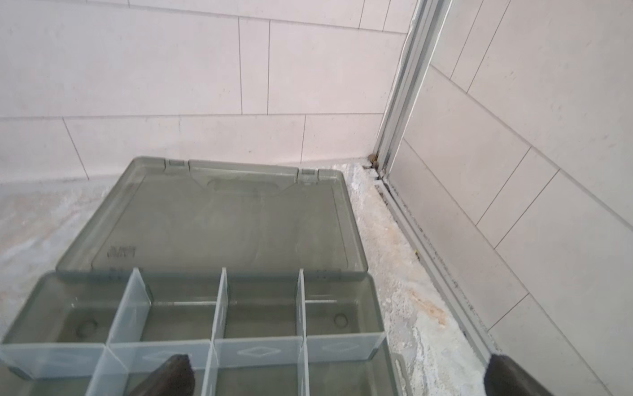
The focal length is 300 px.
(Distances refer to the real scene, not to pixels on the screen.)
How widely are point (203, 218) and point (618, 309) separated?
0.446 meters

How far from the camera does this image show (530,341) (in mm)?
331

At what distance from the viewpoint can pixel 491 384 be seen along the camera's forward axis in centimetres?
8.4

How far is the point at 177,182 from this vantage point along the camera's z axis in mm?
438

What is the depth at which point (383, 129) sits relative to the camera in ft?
1.768

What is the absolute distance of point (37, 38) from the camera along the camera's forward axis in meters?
0.331

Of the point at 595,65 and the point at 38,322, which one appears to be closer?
the point at 595,65

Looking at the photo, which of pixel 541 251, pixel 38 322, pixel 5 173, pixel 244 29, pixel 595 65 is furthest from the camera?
pixel 5 173

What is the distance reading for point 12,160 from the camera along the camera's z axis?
0.404 metres

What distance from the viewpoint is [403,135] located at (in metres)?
0.523

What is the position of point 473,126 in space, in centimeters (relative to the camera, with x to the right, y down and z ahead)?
(20.5, -8.5, 37.8)

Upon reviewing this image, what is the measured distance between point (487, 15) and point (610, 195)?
0.227 m

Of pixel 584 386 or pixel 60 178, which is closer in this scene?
pixel 584 386

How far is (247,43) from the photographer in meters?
0.389

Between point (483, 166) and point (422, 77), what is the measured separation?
0.558 feet

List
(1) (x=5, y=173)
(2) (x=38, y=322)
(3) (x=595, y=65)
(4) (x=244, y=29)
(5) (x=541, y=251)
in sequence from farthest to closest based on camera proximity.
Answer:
(1) (x=5, y=173) > (4) (x=244, y=29) > (5) (x=541, y=251) > (2) (x=38, y=322) > (3) (x=595, y=65)

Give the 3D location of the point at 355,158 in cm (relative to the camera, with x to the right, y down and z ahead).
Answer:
(7.3, -6.7, 56.2)

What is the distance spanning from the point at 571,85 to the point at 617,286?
175 millimetres

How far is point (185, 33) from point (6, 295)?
0.307 meters

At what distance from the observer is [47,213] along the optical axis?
14.96 inches

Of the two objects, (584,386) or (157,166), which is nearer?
(584,386)

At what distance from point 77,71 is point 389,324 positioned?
44.1 centimetres

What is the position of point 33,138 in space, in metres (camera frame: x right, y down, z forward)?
(-0.343, -0.069, 0.393)
